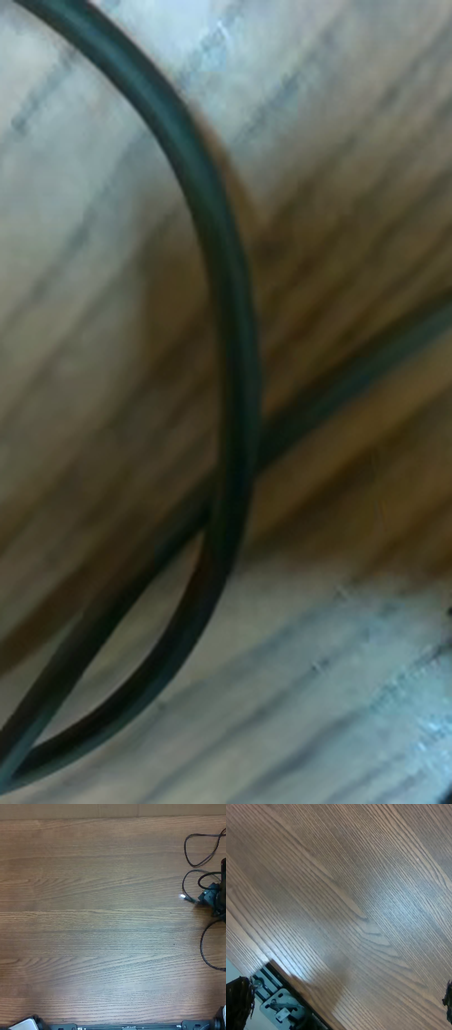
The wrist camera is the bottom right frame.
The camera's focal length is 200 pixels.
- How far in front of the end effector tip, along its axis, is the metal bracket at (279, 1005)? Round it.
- Roughly 20 cm
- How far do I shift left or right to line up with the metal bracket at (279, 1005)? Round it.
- Left 14 cm
